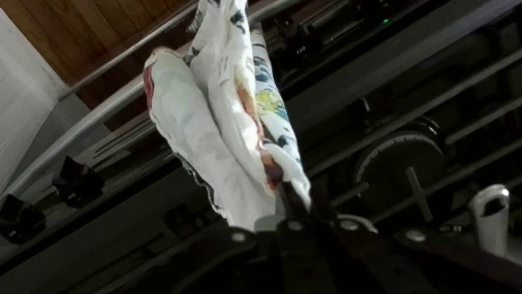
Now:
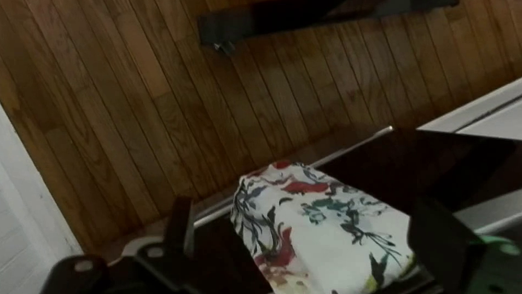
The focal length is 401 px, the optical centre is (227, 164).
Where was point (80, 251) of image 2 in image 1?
[58, 79]
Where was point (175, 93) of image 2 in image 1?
out of view
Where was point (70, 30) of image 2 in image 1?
out of view
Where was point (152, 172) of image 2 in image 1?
out of view
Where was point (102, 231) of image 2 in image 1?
[73, 59]
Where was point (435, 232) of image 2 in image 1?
on the gripper
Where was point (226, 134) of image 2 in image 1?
out of view
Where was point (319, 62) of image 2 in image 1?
out of view
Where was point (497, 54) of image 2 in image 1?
out of view
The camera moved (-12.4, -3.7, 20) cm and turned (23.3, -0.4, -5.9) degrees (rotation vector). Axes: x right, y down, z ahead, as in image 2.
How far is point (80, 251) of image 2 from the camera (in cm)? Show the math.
In image 1: (58, 79)
Lens distortion: small
With the camera's turn undone = (58, 79) rotated by (-23.3, 0.4, 5.9) degrees = (64, 227)
Shift in y = 227 - 251 = -24 px
Pixels from centre = 227 - 164 = 63 px
Depth = (focal length * move down - pixels from centre * move ahead) / shift = (401 * (-3.7) - 63 * 20) / (-24) = (-1483.7 - 1260) / (-24) = -2743.7 / (-24) = 114.3 cm
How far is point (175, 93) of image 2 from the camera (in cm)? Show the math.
In image 1: out of view, so can't triangulate
Estimated depth: about 107.8 cm
